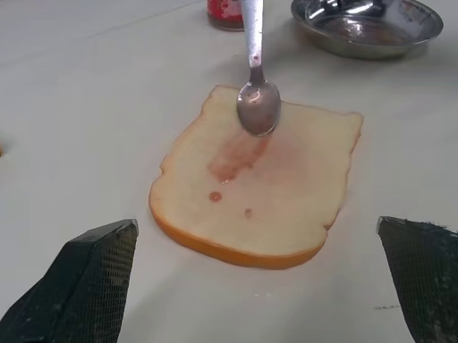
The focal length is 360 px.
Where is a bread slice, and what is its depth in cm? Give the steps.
Position in the image: (256, 184)
Opposite edges: (164, 158), (343, 200)
Apparent size = √((343 − 164)² + (200 − 158)²) = 184 px
Physical size ≈ 10.2 cm
Distance = focal length × physical size / apparent size = 360 × 10.2 / 184 = 20.0 cm
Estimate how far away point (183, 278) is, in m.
0.16
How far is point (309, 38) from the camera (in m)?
0.34
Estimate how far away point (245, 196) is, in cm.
18.6
